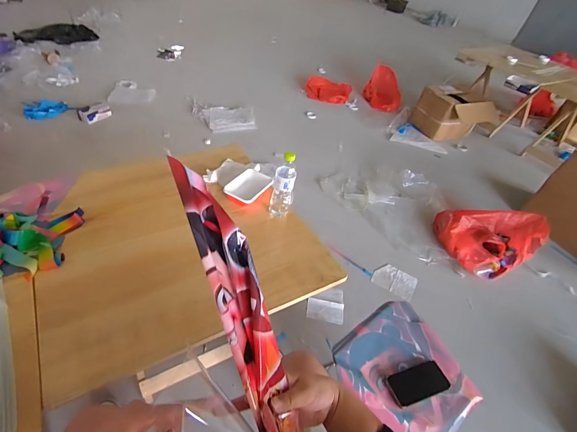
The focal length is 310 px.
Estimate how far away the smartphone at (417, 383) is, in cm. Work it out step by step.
Edge pixels: (391, 395), (444, 373)
Actual span across the view ≈ 15.8 cm
Apparent span = √((444 − 391)² + (395 − 373)²) = 57 px
Distance from the camera = focal length × actual span ÷ apparent span = 310 × 15.8 ÷ 57 = 85.9 cm
